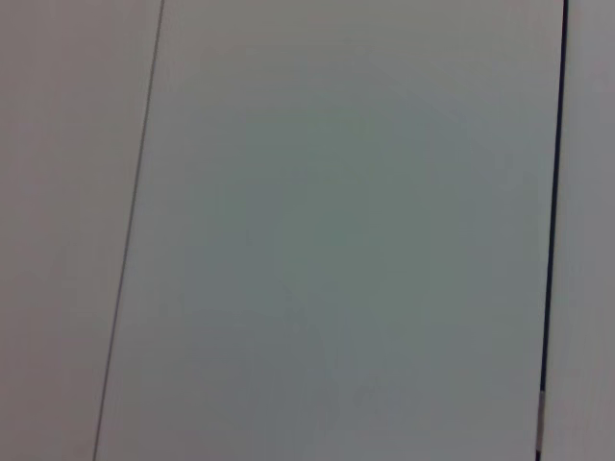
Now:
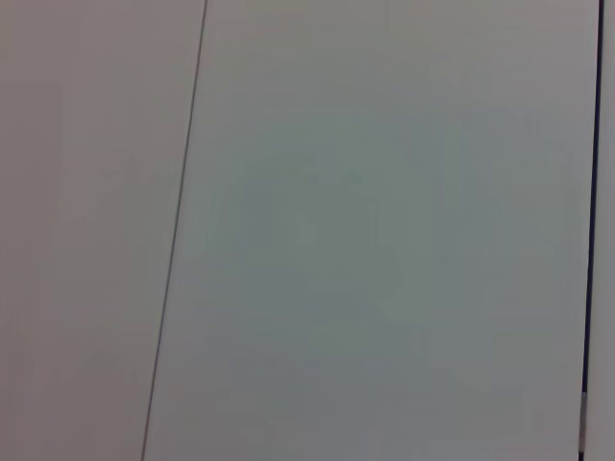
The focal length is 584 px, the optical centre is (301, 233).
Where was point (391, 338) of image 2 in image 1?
[350, 337]
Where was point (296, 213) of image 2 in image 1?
[255, 208]
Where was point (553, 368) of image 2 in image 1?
[512, 368]
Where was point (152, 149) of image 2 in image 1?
[106, 139]
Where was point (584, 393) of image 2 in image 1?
[542, 391]
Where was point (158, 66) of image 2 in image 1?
[113, 52]
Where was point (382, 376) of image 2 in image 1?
[341, 376]
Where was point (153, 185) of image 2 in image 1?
[107, 177]
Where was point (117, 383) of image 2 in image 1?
[68, 383]
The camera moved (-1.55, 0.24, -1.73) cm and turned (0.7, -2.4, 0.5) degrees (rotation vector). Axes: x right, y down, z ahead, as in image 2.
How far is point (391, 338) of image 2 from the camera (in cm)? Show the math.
In image 1: (350, 337)
Lens distortion: small
Corrected for the turn = (350, 337) rotated by (-0.7, 2.4, -0.5) degrees = (376, 344)
Disparity in x = 376 − 391 = -15 px
Pixels from centre = 376 − 301 = 75 px
Depth = (focal length × move right − pixels from centre × move ahead) ÷ disparity = (584 × (-1.55) − 75 × (-1.73)) ÷ (-15) = (-905.2 − (-129.75)) ÷ (-15) = -775.45 ÷ (-15) = 51.7 cm
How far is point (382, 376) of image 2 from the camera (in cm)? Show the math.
In image 1: (341, 376)
Lens distortion: small
Corrected for the turn = (341, 376) rotated by (-0.7, 2.4, -0.5) degrees = (367, 384)
Disparity in x = 367 − 382 = -15 px
Pixels from centre = 367 − 301 = 66 px
Depth = (focal length × move right − pixels from centre × move ahead) ÷ disparity = (584 × (-1.55) − 66 × (-1.73)) ÷ (-15) = (-905.2 − (-114.18)) ÷ (-15) = -791.02 ÷ (-15) = 52.7 cm
